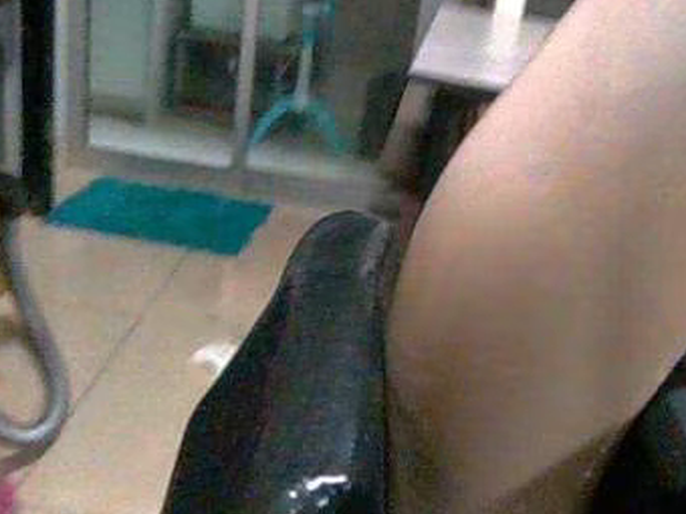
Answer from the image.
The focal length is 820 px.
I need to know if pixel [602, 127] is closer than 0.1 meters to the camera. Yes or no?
Yes.
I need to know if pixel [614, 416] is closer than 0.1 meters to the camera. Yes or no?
Yes.
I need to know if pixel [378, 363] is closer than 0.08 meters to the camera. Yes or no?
Yes.
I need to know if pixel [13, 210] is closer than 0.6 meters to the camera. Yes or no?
No.
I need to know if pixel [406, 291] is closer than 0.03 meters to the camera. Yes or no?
No.
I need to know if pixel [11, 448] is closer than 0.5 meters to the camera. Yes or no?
No.
